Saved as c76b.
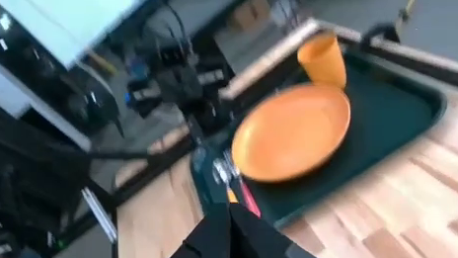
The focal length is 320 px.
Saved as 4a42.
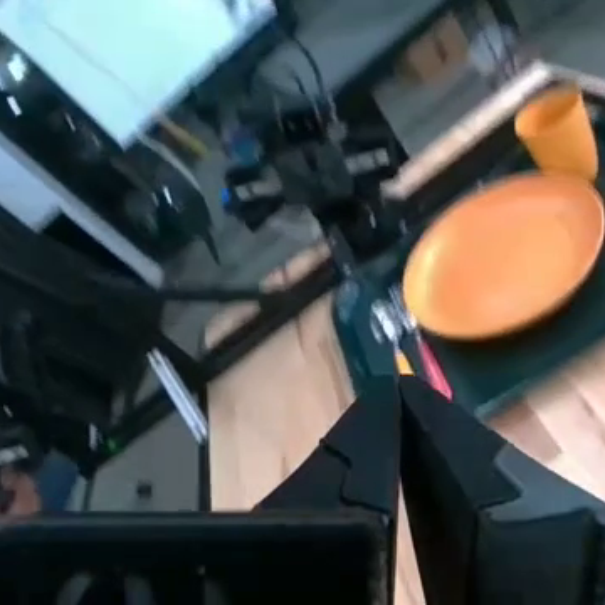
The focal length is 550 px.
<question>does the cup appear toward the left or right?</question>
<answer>right</answer>
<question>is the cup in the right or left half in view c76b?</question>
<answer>right</answer>
